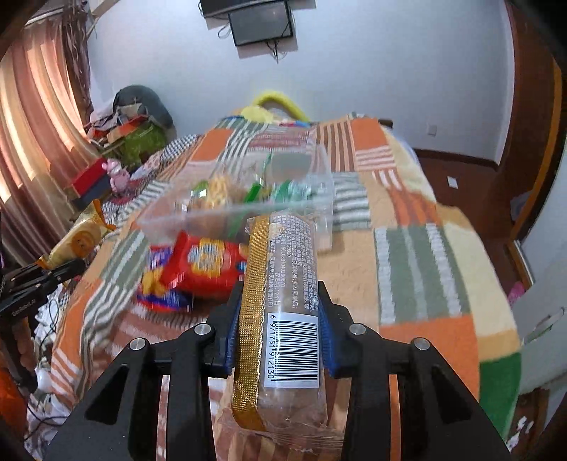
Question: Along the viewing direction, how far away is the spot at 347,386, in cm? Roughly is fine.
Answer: About 13cm.

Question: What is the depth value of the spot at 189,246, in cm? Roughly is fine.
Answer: 21cm, roughly.

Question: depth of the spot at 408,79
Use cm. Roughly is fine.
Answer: 104cm.

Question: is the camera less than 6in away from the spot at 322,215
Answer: no

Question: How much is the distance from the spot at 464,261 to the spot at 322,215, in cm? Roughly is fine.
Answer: Best guess: 18cm.

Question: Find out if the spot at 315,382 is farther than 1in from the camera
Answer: yes

